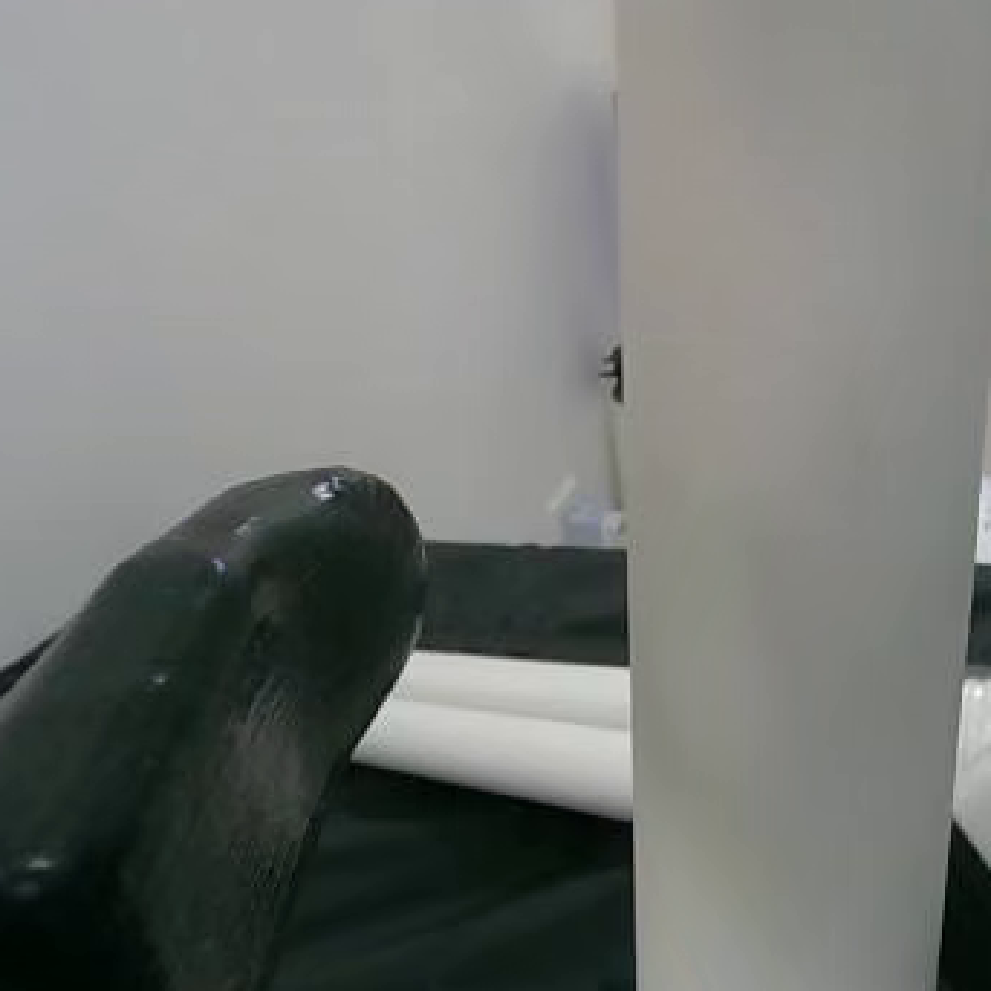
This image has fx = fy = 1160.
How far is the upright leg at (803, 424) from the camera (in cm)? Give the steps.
True size ≈ 3.1 cm
Edges: (628, 424), (983, 424)
Size in the image = 983 − 628 = 355 px
Depth = focal length × true size ÷ size in the image = 1160 × 3.1 ÷ 355 = 10.1 cm
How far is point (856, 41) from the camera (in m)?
0.087
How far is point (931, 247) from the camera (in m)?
0.093
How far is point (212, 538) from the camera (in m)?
0.077
